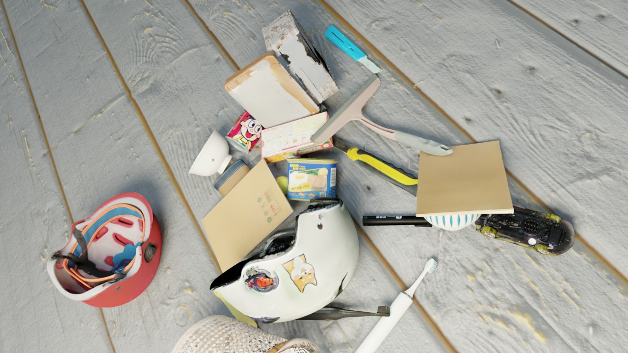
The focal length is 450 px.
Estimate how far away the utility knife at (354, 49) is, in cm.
105.9
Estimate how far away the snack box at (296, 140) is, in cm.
96.1
